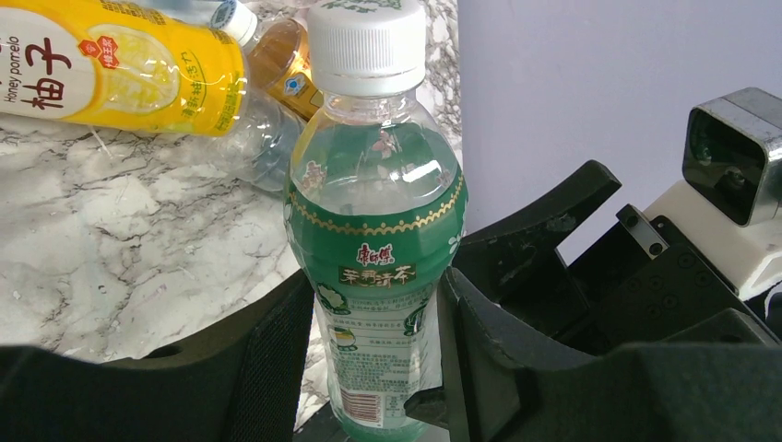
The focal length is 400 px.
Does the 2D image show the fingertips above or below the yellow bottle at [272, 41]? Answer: below
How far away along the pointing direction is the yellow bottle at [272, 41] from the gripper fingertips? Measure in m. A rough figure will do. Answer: 0.21
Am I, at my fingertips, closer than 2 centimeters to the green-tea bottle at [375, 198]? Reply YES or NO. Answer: NO
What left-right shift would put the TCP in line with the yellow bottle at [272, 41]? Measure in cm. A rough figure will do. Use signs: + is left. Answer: +8
